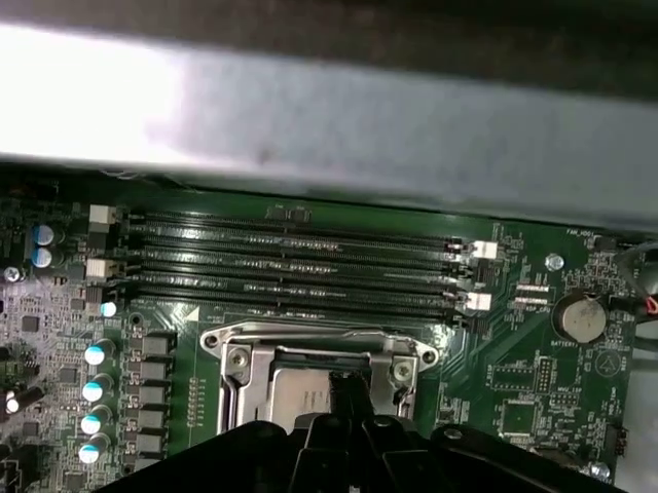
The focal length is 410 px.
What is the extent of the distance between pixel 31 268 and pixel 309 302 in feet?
0.386

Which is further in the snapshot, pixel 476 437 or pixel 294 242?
pixel 294 242

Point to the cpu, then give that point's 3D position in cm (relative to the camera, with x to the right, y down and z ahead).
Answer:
[297, 397], at (-1.2, 6.1, 17.1)

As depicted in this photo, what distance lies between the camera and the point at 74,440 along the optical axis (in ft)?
0.572

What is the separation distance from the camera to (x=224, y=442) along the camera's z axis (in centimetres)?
10.1

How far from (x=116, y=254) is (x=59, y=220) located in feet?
0.111

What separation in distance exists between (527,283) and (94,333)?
0.627ft

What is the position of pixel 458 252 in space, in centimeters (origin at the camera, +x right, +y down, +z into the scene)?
(5.6, -0.1, 17.4)

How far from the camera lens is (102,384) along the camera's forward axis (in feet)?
0.550

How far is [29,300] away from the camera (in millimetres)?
170

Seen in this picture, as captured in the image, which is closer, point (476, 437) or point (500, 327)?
point (476, 437)

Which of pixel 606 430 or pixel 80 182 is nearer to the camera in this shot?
pixel 80 182

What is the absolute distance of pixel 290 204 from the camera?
0.173 meters

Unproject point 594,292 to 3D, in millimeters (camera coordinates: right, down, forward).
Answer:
(121, 17, 182)

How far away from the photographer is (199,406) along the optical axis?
6.96 inches

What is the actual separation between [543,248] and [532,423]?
0.267 ft

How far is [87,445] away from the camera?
0.167 m

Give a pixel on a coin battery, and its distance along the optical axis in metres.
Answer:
(580, 316), 0.178 metres

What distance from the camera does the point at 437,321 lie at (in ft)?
0.585
